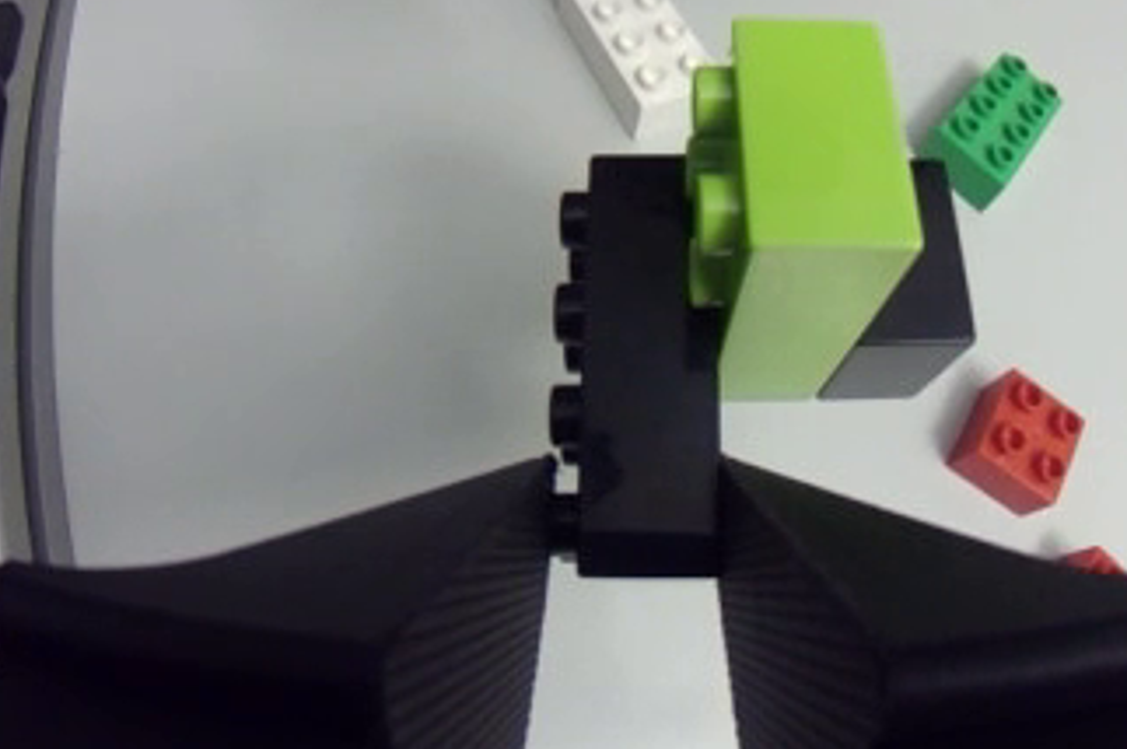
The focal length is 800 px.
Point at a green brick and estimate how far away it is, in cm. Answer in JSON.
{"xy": [803, 197], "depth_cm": 9.9}
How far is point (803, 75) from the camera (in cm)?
10.6
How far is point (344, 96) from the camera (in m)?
0.252
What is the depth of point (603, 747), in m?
0.174
